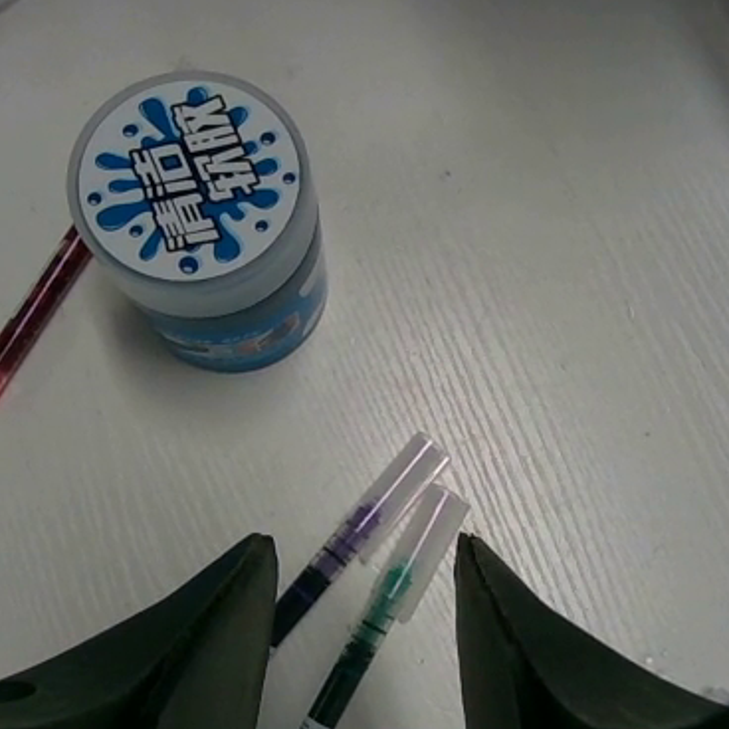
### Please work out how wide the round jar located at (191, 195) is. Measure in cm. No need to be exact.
6 centimeters.

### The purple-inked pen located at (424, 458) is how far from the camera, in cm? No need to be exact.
26 centimeters.

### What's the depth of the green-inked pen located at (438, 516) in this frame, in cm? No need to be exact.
26 centimeters.

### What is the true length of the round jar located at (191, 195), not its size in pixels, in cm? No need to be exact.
9 centimeters.

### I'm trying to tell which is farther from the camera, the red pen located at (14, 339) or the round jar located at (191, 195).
The red pen.

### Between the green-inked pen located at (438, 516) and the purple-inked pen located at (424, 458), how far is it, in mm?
20 millimeters.

